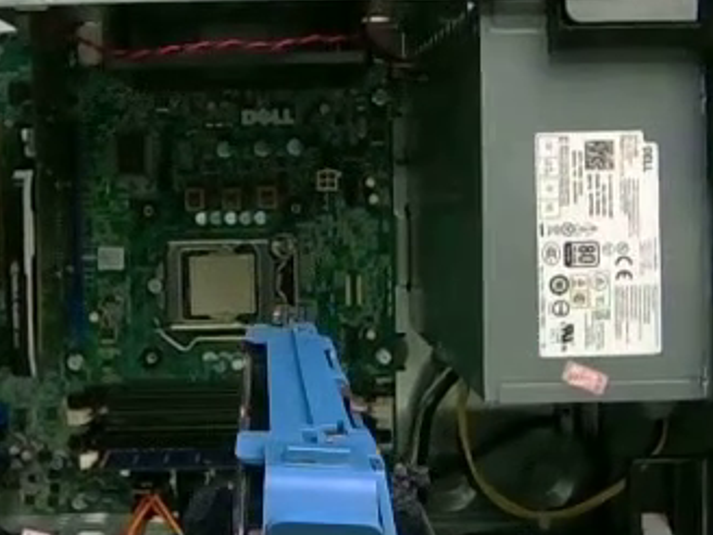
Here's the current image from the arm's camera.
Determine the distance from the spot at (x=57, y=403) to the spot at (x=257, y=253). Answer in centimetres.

12.8 centimetres.

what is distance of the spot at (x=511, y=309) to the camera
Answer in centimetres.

30.8 centimetres.

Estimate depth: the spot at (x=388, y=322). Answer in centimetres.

44.8 centimetres.

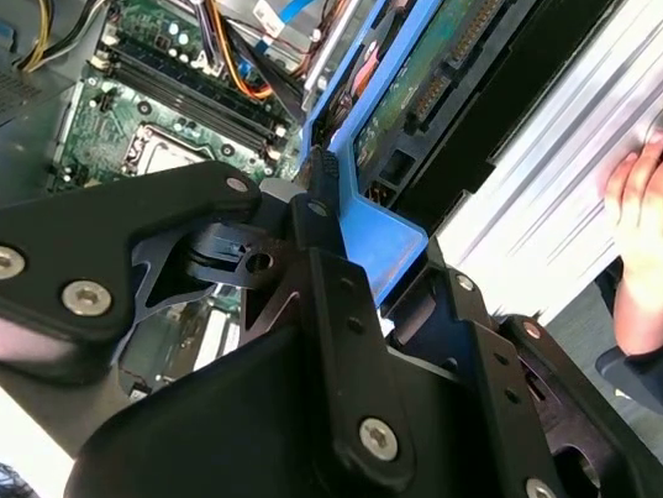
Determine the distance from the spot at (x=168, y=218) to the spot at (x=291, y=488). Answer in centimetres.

5.1 centimetres.

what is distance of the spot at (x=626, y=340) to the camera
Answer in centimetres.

60.4 centimetres.

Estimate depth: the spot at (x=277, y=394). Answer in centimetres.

7.2 centimetres.

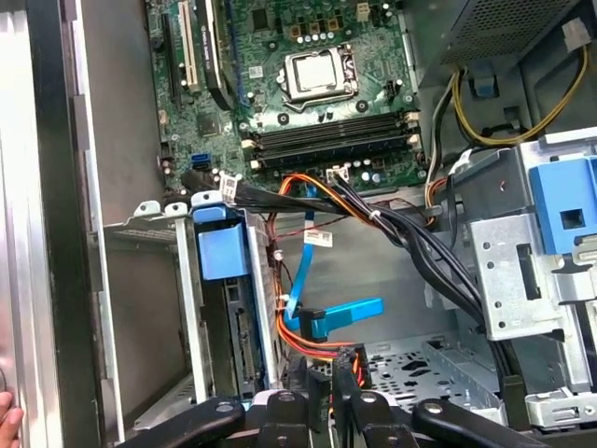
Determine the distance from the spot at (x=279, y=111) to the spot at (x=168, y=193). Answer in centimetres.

12.8 centimetres.

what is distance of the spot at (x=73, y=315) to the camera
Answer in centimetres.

18.4 centimetres.

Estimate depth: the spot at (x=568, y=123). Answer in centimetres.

29.2 centimetres.

